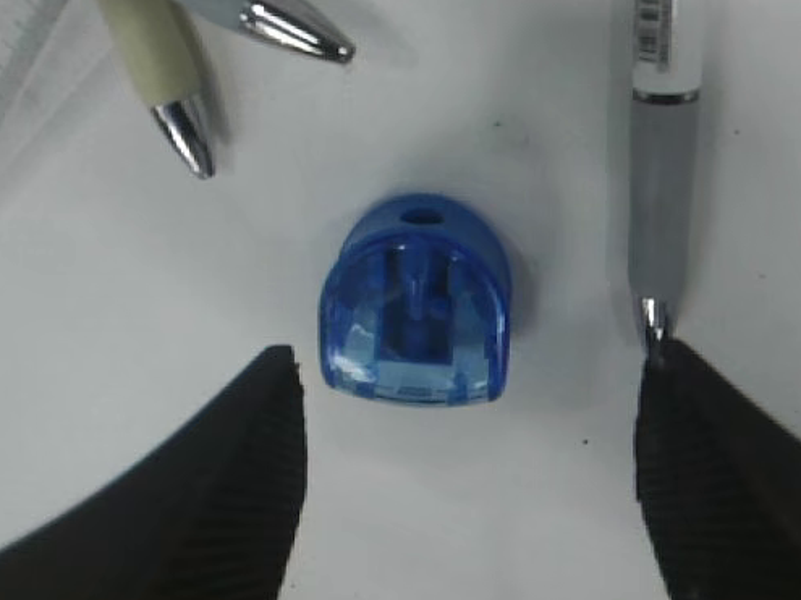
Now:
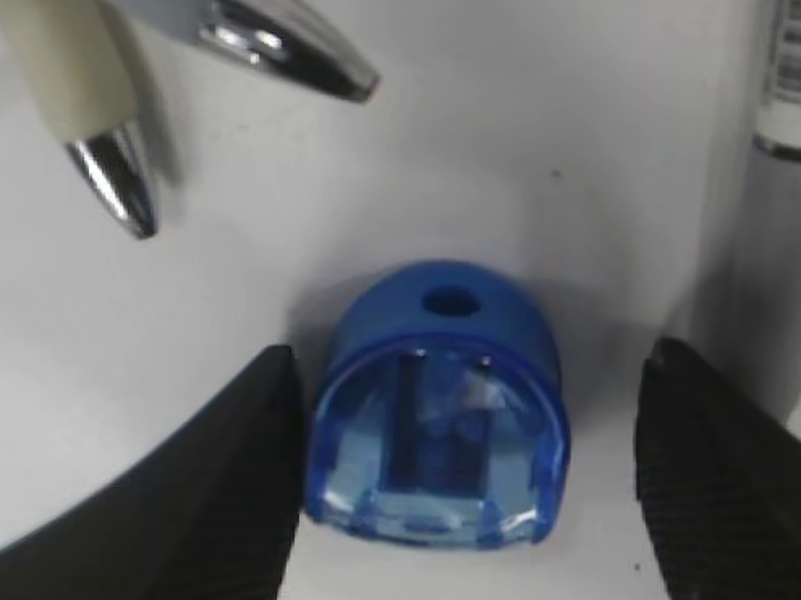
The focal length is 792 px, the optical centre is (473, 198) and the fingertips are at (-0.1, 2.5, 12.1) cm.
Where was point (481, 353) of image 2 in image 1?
[442, 249]
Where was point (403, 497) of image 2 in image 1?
[394, 365]
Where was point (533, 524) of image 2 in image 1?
[488, 385]
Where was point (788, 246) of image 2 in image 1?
[662, 166]
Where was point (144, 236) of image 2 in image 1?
[205, 177]
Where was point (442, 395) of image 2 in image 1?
[417, 283]
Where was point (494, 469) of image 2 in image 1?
[458, 342]
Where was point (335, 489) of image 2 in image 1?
[344, 360]
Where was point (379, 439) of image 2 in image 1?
[374, 319]
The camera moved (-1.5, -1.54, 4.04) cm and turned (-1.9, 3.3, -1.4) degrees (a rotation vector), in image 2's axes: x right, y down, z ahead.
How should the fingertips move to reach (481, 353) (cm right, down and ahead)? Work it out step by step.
Same point in image 1: (442, 249)
Lens distortion: small
Corrected for the turn = (442, 249) rotated by (1.9, -3.3, 1.4) degrees = (395, 221)
Disparity in y = 221 - 353 = -132 px
Pixels from centre = 221 - 198 = 23 px
Depth = (focal length * move down - pixels from centre * move ahead) / disparity = (792 * (-1.54) - 23 * 4.04) / (-132) = (-1219.68 - 92.92) / (-132) = -1312.6 / (-132) = 9.9 cm
Right of the camera = (x - centre x) * depth / focal length = (481 - 473) * 9.9 / 792 = 0.1 cm
Down from the camera = (y - centre y) * depth / focal length = (353 - 198) * 9.9 / 792 = 1.9 cm
Offset = (right, down, depth) - fingertips = (0.1, 1.9, 9.9) - (-0.1, 2.5, 12.1) = (0.2, -0.6, -2.2) cm
Between the fingers? maybe
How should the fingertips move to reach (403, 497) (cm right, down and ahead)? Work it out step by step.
Same point in image 1: (394, 365)
Lens distortion: small
Corrected for the turn = (394, 365) rotated by (1.9, -3.3, 1.4) degrees = (345, 336)
Disparity in y = 336 - 497 = -161 px
Pixels from centre = 336 - 198 = 138 px
Depth = (focal length * move down - pixels from centre * move ahead) / disparity = (792 * (-1.54) - 138 * 4.04) / (-161) = (-1219.68 - 557.52) / (-161) = -1777.2 / (-161) = 11.0 cm
Right of the camera = (x - centre x) * depth / focal length = (403 - 473) * 11.0 / 792 = -1.0 cm
Down from the camera = (y - centre y) * depth / focal length = (497 - 198) * 11.0 / 792 = 4.2 cm
Offset = (right, down, depth) - fingertips = (-1.0, 4.2, 11.0) - (-0.1, 2.5, 12.1) = (-0.9, 1.7, -1.1) cm
Between the fingers? maybe
